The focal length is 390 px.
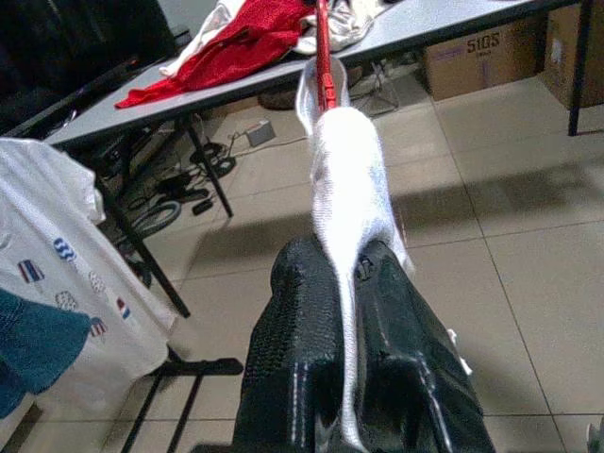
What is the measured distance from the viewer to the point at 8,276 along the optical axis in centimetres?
71.2

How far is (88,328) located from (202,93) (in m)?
0.520

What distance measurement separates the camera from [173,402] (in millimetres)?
1047

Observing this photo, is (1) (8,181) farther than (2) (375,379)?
Yes

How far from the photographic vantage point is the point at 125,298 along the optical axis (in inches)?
33.69

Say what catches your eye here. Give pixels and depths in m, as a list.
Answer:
- fabric (344, 170): 0.089 m

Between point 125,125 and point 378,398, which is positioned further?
point 125,125

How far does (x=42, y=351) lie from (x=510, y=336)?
0.989 m

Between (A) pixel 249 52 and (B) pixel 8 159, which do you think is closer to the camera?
(B) pixel 8 159

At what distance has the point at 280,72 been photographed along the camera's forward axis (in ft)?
2.559

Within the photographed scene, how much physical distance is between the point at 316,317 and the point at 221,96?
0.798 m

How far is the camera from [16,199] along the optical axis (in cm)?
68.9

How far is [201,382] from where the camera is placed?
106.8 cm

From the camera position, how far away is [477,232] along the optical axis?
48.68 inches

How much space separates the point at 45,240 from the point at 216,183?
89.0cm

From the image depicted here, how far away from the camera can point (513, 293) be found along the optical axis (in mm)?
1031

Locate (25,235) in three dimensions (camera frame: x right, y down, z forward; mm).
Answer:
(-524, 18, 712)

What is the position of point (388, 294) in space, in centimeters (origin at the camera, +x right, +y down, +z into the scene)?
(1.4, 1.2, 6.6)
